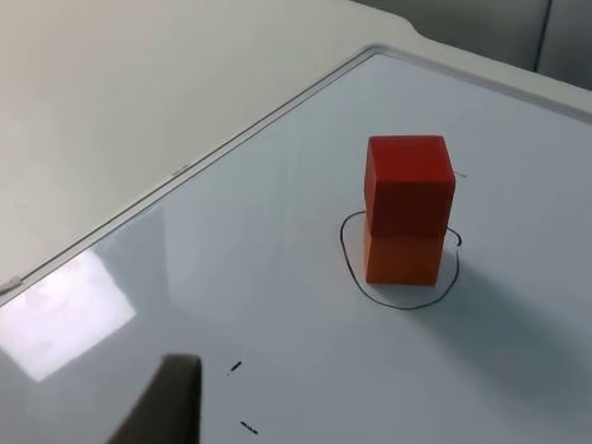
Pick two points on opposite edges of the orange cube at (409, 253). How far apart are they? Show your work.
Physical span ≈ 5.2 cm
Edges: (364, 251), (441, 256)
Apparent span = √((441 − 364)² + (256 − 251)²) = 77 px
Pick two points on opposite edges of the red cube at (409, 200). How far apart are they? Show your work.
Physical span ≈ 6.7 cm
Edges: (409, 137), (409, 237)
Apparent span = 237 − 137 = 100 px
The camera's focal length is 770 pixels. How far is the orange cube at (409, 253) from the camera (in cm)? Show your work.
Depth = focal length × physical span / apparent span = 770 × 5.2 / 77 = 52.0 cm
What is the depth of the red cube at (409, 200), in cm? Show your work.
Depth = focal length × physical span / apparent span = 770 × 6.7 / 100 = 51.6 cm
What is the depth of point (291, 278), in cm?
56.5
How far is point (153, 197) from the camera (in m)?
0.652
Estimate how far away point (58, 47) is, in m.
0.876
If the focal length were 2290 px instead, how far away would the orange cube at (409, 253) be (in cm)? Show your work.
Depth = focal length × physical span / apparent span = 2290 × 5.2 / 77 = 154.6 cm
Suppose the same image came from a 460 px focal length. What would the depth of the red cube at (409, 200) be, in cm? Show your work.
Depth = focal length × physical span / apparent span = 460 × 6.7 / 100 = 30.8 cm
